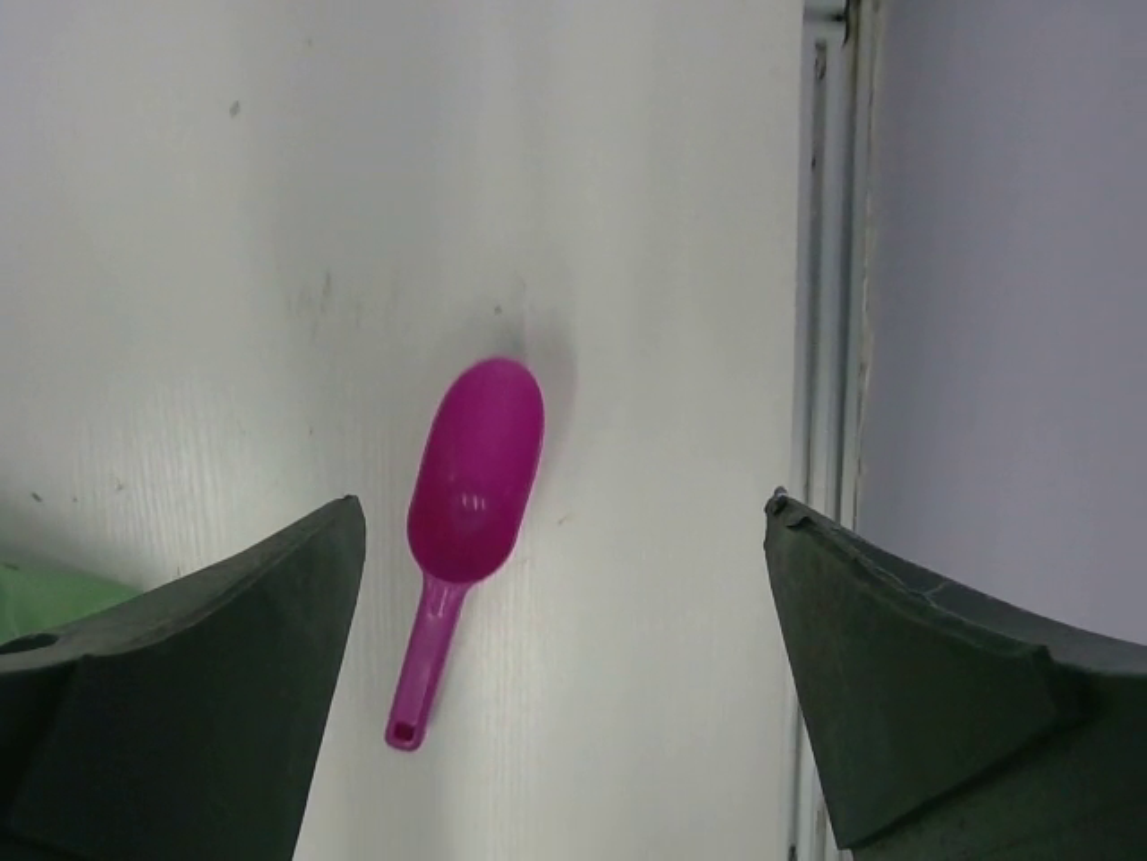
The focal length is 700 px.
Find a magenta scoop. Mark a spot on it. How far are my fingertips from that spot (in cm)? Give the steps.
Where the fingertips would meet: at (564, 512), depth ≈ 14.9 cm
Magenta scoop: at (484, 447), depth ≈ 35.4 cm
Ahead = object depth - fingertip depth = 35.4 - 14.9 = 20.5 cm
Right of the fingertips ≈ -4.3 cm
Down from the fingertips ≈ -0.9 cm
Total distance = sqrt(ahead^2 + right^2 + down^2) = sqrt(20.5^2 + (-4.3)^2 + (-0.9)^2) = 21.0 cm
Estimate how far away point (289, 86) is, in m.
0.367
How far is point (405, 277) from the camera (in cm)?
38.9
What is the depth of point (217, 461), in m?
0.382
